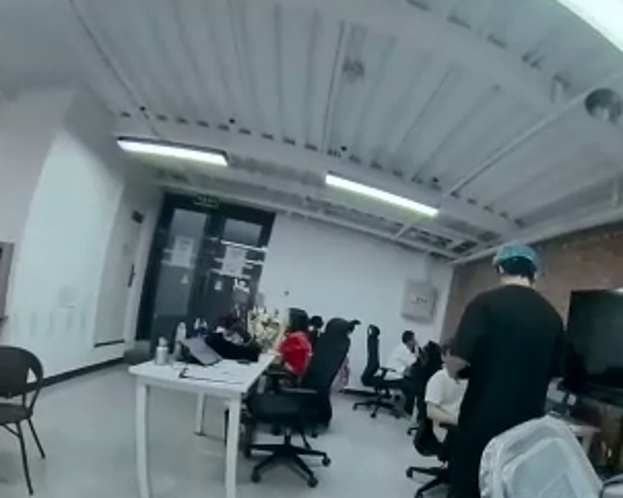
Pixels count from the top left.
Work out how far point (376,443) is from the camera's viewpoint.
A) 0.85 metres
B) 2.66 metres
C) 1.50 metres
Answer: B
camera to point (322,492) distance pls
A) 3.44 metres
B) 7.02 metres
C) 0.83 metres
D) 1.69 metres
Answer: D
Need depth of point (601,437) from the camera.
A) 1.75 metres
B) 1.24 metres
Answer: B
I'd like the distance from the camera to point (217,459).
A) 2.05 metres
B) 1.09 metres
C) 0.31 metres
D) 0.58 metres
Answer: A
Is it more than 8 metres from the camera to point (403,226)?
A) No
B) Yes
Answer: A
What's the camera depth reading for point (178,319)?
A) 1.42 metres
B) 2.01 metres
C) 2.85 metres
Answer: B
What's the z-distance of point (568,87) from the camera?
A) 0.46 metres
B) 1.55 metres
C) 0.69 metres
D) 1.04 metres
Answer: B
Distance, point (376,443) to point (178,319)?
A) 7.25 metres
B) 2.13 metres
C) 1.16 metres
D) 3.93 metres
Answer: B
